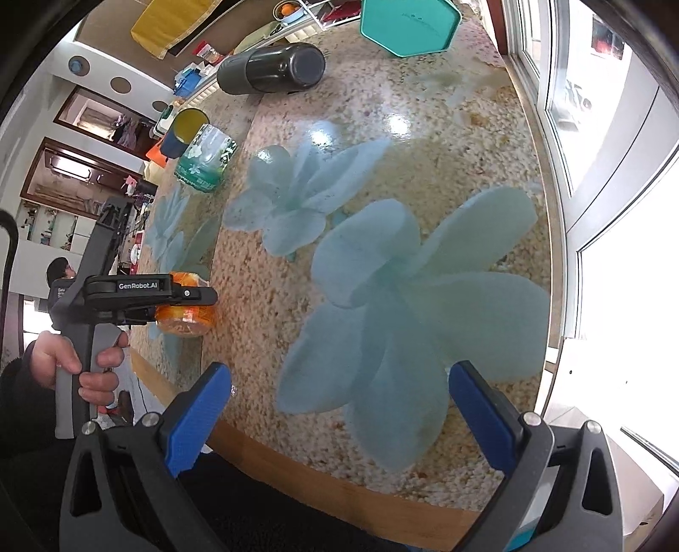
depth reading for pixel (278, 429):
205 millimetres.
true distance pixel (282, 247) to pixel (216, 275):
102 millimetres.
lens-to-pixel (440, 463) distance:
142 millimetres.
pixel (520, 108) or pixel (216, 275) farther away:
Pixel (216, 275).
pixel (276, 207) z distance from camera:
241 millimetres.
distance from camera to pixel (429, 184):
174 millimetres.
